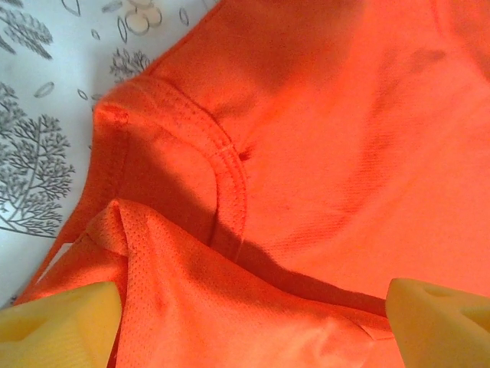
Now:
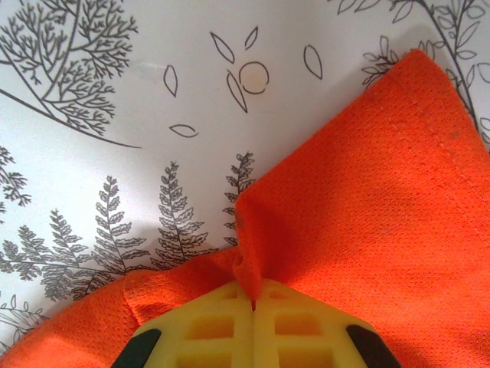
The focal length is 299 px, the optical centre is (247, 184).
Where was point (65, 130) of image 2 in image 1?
[25, 236]
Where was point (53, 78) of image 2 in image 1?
[17, 206]
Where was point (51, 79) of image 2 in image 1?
[16, 207]
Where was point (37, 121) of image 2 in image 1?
[3, 235]
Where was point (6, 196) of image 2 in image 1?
out of view
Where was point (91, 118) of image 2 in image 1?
[45, 225]
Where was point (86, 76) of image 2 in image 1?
[41, 201]
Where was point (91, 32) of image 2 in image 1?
[44, 176]
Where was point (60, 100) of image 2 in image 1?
[22, 219]
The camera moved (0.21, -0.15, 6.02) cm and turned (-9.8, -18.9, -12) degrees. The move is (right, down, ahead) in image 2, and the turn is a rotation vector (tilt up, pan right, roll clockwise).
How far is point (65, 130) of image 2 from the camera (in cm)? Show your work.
In image 1: (25, 236)
Lens distortion: small
Corrected for the turn = (25, 236) rotated by (9.8, 18.9, 12) degrees = (152, 150)
Shift in x = 152 - 65 = 87 px
Pixels from centre = 152 - 247 = -95 px
Depth = (focal length * move right - pixels from centre * move ahead) / shift = (299 * 0.21 - (-95) * 6.02) / 87 = (62.79 - (-571.9)) / 87 = 634.69 / 87 = 7.3 cm
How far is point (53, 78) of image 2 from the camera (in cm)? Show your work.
In image 1: (17, 206)
Lens distortion: small
Corrected for the turn = (17, 206) rotated by (9.8, 18.9, 12) degrees = (149, 124)
Shift in x = 149 - 53 = 96 px
Pixels from centre = 149 - 247 = -98 px
Depth = (focal length * move right - pixels from centre * move ahead) / shift = (299 * 0.21 - (-98) * 6.02) / 96 = (62.79 - (-589.96)) / 96 = 652.75 / 96 = 6.8 cm
